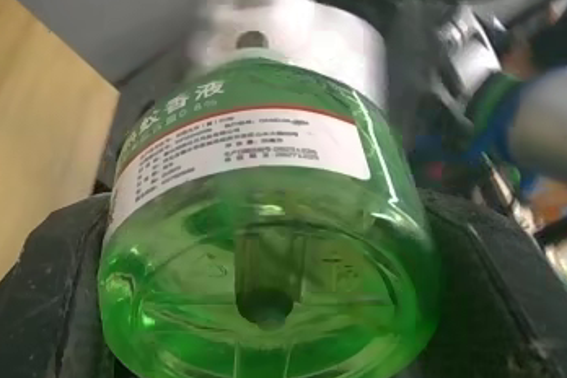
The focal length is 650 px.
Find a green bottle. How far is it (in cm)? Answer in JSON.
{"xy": [269, 268], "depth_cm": 7.4}
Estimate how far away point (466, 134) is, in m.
0.40
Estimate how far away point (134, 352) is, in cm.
8.1
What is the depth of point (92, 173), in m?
0.53
